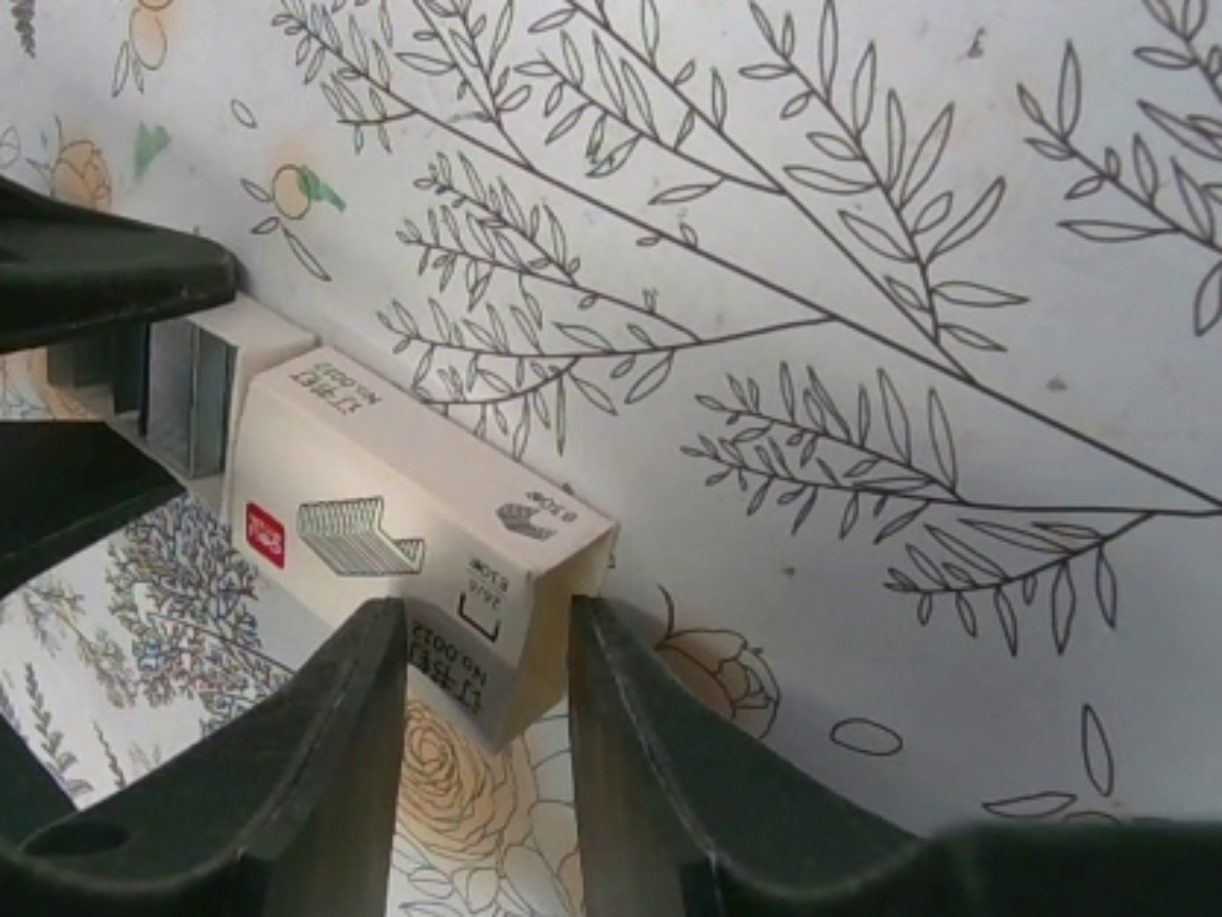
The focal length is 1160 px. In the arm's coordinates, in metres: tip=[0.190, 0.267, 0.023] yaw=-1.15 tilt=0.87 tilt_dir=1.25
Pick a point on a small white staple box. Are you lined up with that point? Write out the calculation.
Small white staple box: pixel (361, 493)
Where the gripper would land if lowered straight down: (485, 623)
Error right in the image ≈ -0.018 m
Error up in the image ≈ 0.014 m
Image right, in the arm's axes = (cos(yaw), sin(yaw)) = (cos(-1.15), sin(-1.15)) = (0.408, -0.913)
Image up, in the arm's axes = (-sin(yaw), cos(yaw)) = (0.913, 0.408)
Move = error right × image right + error up × image up = -0.018 × (0.408, -0.913) + 0.014 × (0.913, 0.408) = (0.005, 0.022) m
New position = tip + move = (0.190, 0.267) + (0.005, 0.022) = (0.195, 0.289) m
Length of the move = √(0.005² + 0.022²) = 0.023 m
Lined up (within 0.02 m)? 0.023 ≥ 0.02, so no
